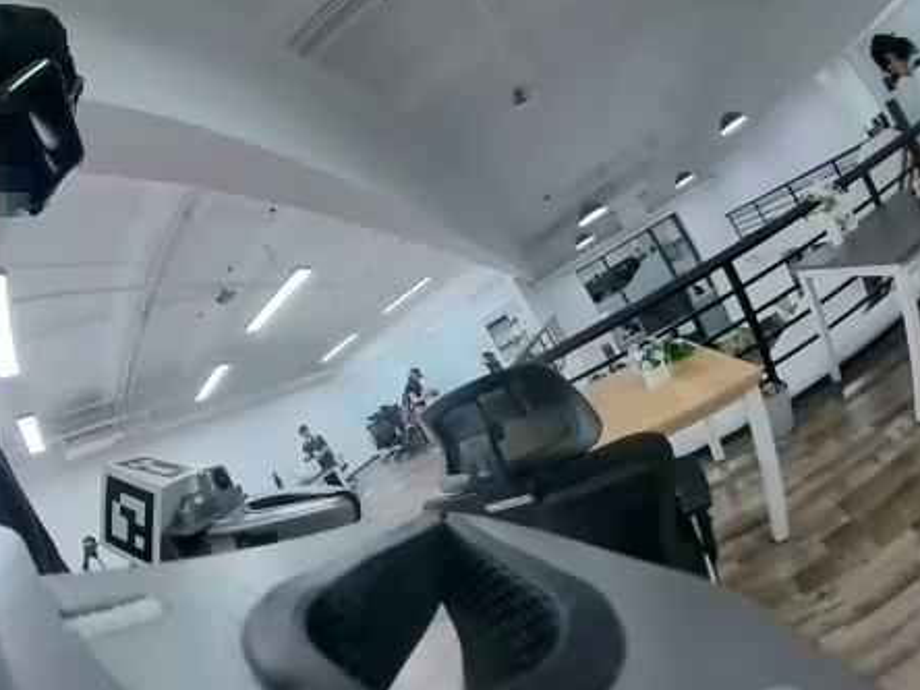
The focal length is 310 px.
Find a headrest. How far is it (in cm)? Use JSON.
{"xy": [519, 421], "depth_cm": 53.4}
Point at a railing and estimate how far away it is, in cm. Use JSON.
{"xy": [726, 262], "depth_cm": 145.4}
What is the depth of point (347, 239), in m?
4.443
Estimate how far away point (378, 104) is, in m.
2.351
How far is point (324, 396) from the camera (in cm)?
687.7
